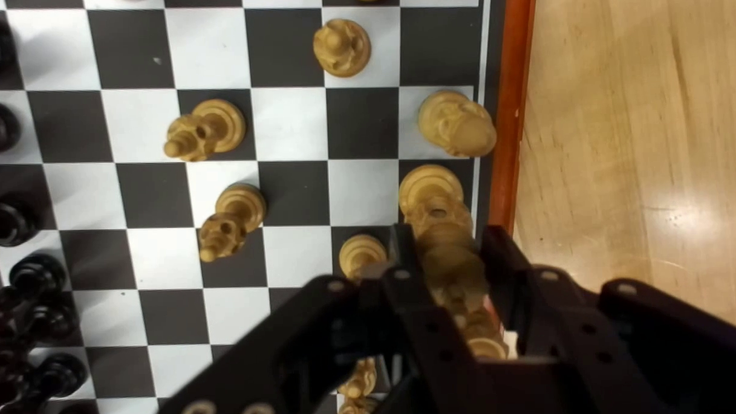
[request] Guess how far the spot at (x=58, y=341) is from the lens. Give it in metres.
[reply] I'd estimate 0.278 m.
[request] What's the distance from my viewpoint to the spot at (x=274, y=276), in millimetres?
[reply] Somewhere near 268 mm.
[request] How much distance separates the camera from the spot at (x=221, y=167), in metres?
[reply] Depth: 0.248 m.
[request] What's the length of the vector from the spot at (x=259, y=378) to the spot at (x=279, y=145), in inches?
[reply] That's roughly 6.9 in.
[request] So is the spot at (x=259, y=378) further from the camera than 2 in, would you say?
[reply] yes
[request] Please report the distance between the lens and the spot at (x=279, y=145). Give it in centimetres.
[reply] Roughly 24.5 cm.
